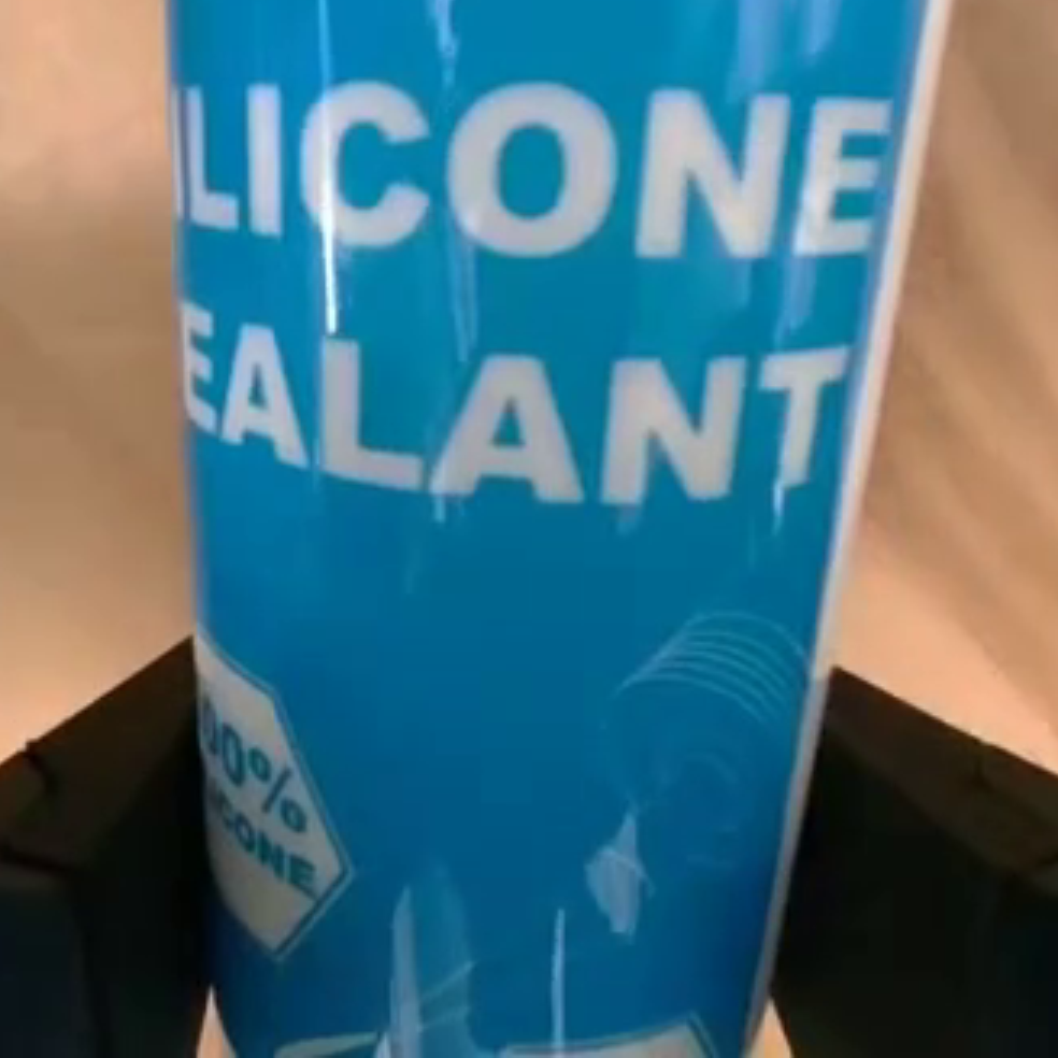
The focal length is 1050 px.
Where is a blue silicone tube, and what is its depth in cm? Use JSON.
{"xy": [553, 111], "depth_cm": 5.1}
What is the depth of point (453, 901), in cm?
6.5
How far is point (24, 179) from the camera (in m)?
0.11
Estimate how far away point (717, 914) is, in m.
0.07
